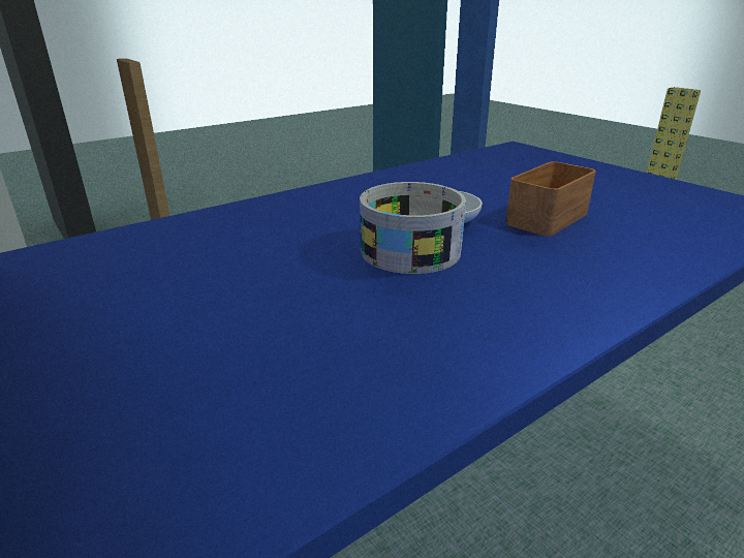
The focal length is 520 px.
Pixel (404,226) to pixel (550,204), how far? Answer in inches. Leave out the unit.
8.8

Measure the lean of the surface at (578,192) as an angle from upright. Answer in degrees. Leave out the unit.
0

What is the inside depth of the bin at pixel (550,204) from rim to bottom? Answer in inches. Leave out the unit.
2.4

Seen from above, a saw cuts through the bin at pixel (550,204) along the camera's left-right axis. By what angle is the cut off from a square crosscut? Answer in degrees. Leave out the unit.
44

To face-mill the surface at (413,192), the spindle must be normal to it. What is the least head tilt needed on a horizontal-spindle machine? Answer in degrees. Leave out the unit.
0

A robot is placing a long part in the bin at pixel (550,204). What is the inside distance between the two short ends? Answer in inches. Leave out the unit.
4.7

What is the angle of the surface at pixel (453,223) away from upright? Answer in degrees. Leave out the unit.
0

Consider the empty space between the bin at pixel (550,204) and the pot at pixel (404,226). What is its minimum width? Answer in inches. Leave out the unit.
4.0

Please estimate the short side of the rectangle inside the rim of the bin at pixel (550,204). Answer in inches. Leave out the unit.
2.6

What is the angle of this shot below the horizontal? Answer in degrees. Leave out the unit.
28

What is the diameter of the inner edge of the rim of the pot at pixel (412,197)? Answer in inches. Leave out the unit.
4.6

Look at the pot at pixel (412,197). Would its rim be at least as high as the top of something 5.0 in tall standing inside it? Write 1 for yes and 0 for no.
0

